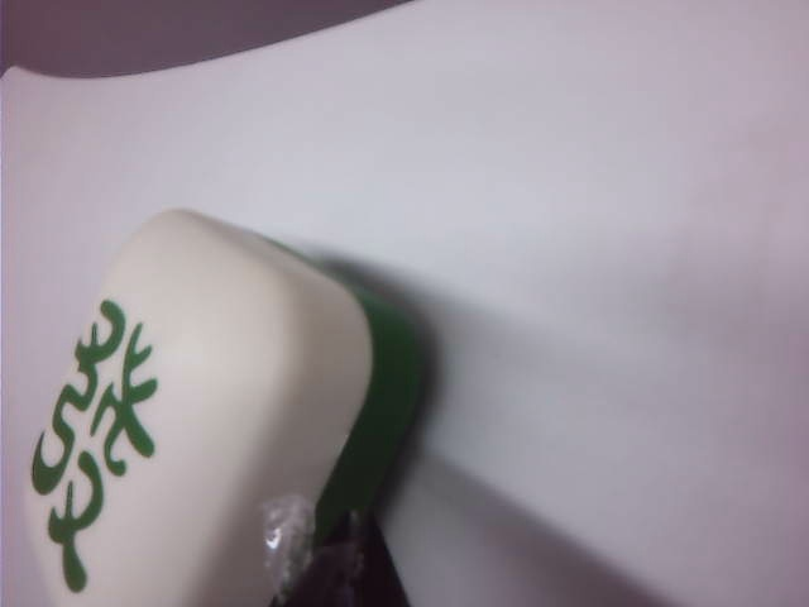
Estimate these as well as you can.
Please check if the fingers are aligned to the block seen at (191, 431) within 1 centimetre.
Nope
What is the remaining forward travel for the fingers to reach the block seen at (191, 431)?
1.6 centimetres
